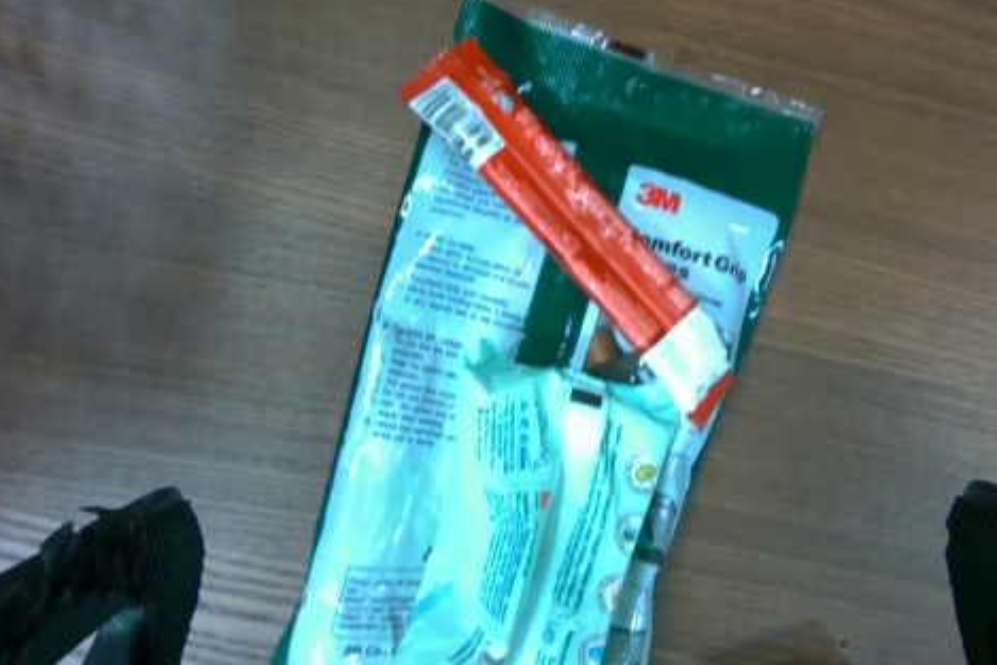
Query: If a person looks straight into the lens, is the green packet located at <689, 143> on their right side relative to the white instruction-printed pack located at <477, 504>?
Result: No
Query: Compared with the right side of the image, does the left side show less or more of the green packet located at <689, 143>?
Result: Less
